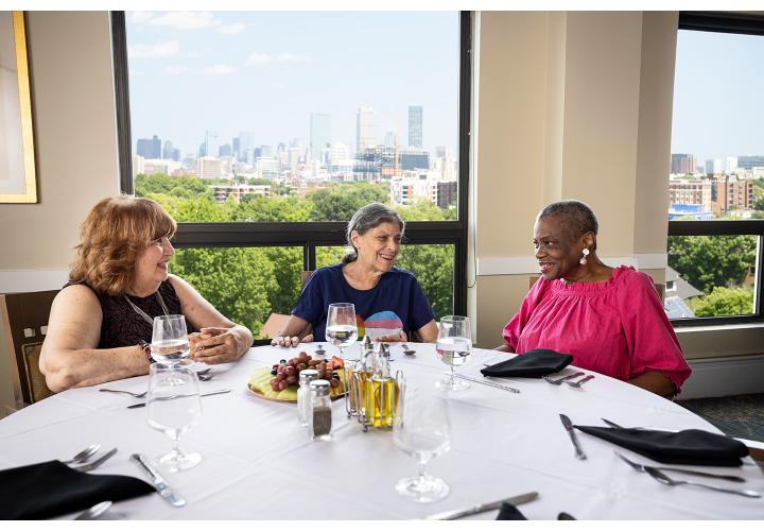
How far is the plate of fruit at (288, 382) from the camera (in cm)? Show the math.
Opposite edges: (247, 384), (344, 374)
Real size across the view ≈ 24.3 cm
Size in the image = √((344 − 247)² + (384 − 374)²) = 98 px
Focal length ≈ 590 px
Depth = focal length × real size / size in the image = 590 × 24.3 / 98 = 146.3 cm
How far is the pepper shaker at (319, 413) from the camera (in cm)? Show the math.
Opposite edges: (321, 379), (321, 439)
Real size across the view ≈ 12.1 cm
Size in the image = 439 − 379 = 60 px
Depth = focal length × real size / size in the image = 590 × 12.1 / 60 = 119.0 cm
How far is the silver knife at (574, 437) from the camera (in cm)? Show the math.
Opposite edges: (563, 413), (583, 460)
Real size across the view ≈ 10.4 cm
Size in the image = √((583 − 563)² + (460 − 413)²) = 51 px
Depth = focal length × real size / size in the image = 590 × 10.4 / 51 = 120.3 cm
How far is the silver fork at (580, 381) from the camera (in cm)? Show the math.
Opposite edges: (568, 385), (594, 376)
Real size across the view ≈ 7.4 cm
Size in the image = √((594 − 568)² + (385 − 376)²) = 28 px
Depth = focal length × real size / size in the image = 590 × 7.4 / 28 = 155.9 cm
